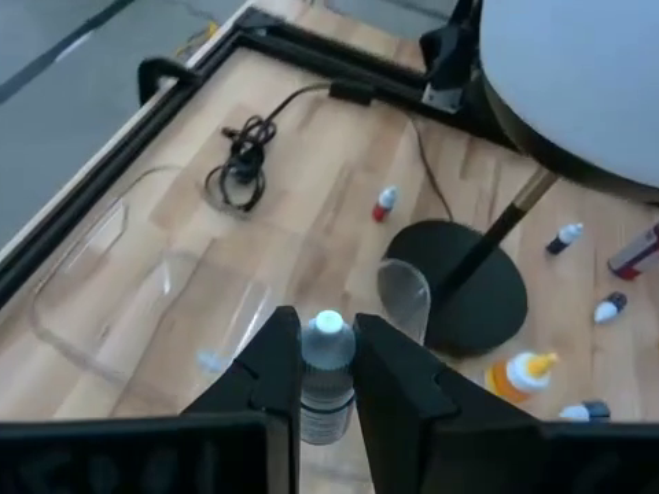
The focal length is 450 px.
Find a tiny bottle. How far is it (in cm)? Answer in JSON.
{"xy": [516, 376], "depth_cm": 35.5}
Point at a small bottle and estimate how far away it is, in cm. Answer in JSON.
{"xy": [328, 335], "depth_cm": 9.6}
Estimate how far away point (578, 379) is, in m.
0.437
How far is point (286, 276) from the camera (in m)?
0.449
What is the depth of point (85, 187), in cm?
45.1
